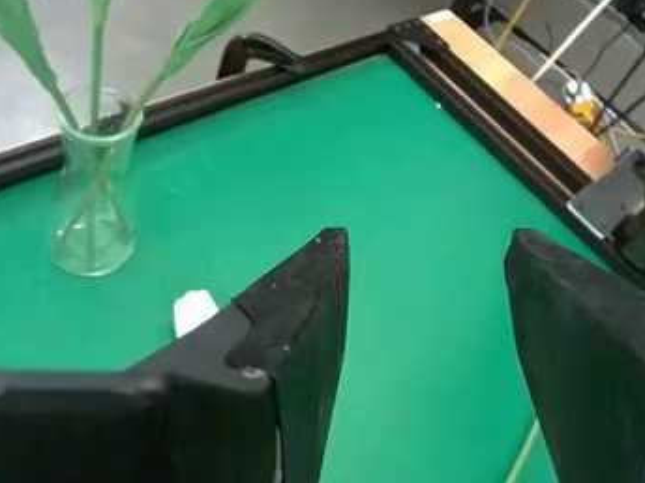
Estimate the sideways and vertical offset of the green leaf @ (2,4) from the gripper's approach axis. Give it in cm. Shift 15.8 centimeters left and 2.8 centimeters up.
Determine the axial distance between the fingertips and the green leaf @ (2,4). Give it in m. About 0.160 meters along the axis.
